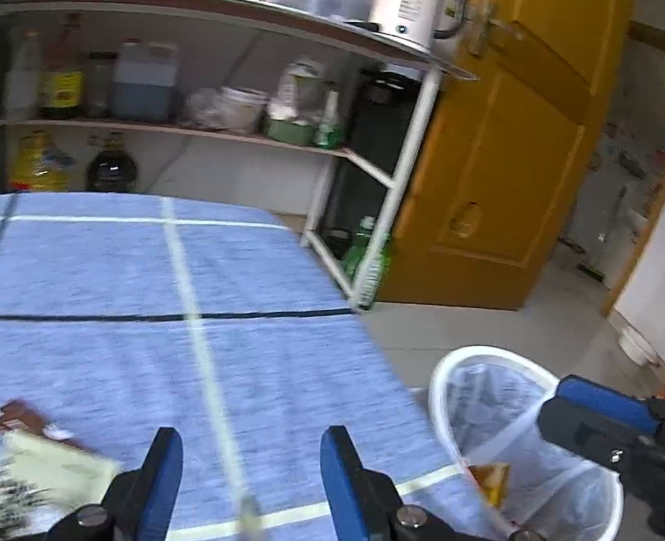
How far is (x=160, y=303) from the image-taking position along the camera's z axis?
0.27 meters

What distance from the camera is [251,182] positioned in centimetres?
130.7

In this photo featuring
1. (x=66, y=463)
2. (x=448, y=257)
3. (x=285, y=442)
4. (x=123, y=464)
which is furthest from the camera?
(x=448, y=257)

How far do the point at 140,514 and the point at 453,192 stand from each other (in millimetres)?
1207

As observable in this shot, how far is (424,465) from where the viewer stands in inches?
8.76

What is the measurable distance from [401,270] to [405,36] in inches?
26.93

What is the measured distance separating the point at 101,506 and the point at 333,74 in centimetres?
131.3

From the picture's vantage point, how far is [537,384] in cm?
41.0

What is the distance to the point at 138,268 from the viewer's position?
0.30 m

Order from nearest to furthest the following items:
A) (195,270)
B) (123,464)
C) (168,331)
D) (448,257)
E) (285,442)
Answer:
(123,464)
(285,442)
(168,331)
(195,270)
(448,257)

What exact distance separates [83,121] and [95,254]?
2.524 ft

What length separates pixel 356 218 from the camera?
124.9 cm

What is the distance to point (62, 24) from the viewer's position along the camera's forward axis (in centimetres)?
71.0

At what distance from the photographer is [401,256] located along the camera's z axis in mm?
1210

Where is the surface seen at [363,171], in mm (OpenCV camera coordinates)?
(99, -291, 1187)

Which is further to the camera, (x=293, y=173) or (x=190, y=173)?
(x=293, y=173)

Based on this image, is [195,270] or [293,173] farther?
[293,173]

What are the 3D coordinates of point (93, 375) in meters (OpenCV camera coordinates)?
(-0.133, 0.057, 0.195)

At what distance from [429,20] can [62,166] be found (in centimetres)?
98.8

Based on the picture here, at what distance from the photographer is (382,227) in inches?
40.71

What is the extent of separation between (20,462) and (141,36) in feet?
3.66

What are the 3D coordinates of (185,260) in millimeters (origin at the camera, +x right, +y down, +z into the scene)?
(-124, -11, 333)

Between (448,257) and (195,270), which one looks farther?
(448,257)
